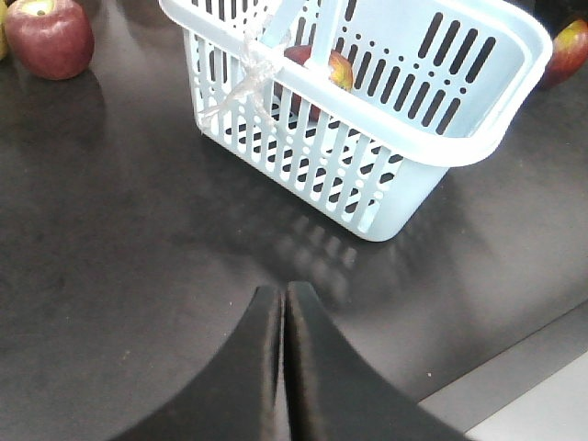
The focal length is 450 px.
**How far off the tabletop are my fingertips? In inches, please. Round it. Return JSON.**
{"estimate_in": 8}

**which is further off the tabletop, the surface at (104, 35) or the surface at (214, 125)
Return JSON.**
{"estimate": "surface at (214, 125)"}

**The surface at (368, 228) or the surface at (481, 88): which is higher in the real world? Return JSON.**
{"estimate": "surface at (481, 88)"}

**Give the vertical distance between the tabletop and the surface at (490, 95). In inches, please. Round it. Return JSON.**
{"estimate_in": 4}

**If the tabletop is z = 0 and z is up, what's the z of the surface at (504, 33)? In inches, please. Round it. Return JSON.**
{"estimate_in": 5}

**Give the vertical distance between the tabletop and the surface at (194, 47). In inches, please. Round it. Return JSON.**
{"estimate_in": 5}

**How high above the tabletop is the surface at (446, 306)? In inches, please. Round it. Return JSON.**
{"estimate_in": 0}

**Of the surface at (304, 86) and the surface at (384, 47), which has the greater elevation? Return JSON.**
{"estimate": "surface at (304, 86)"}

